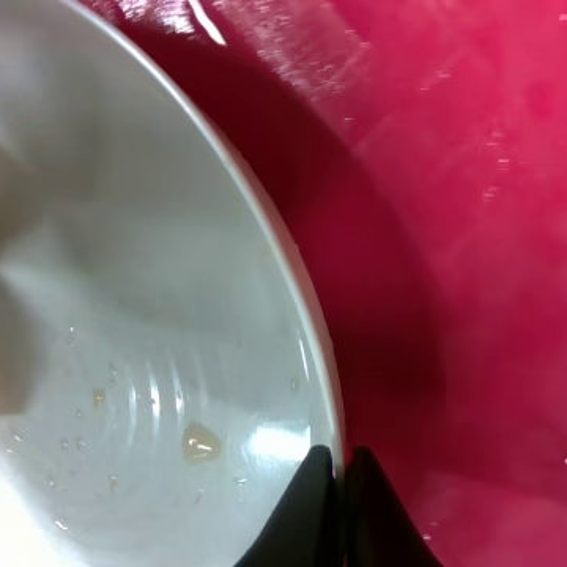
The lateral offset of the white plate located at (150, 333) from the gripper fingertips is 4.2 cm left.
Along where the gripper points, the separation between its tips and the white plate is 2.6 cm.
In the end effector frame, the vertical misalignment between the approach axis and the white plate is 1.4 cm up.
